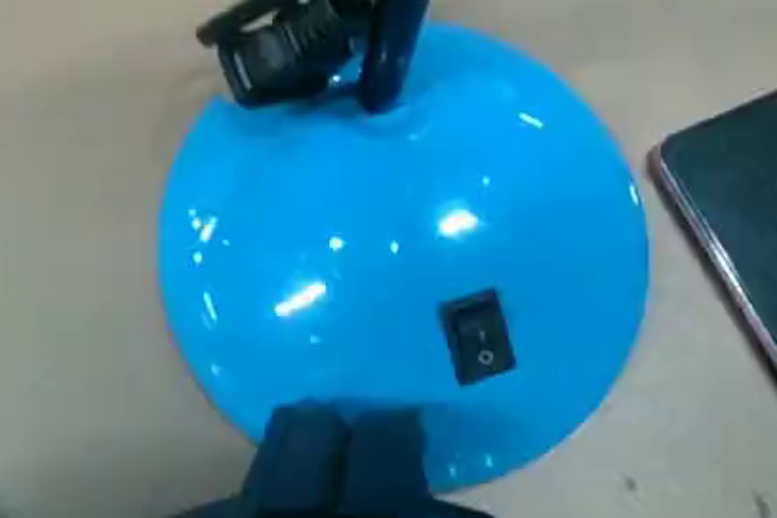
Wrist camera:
i need the depth for the black rocker switch 17.5 cm
I'd like to know the width of the black rocker switch. 1.5 cm
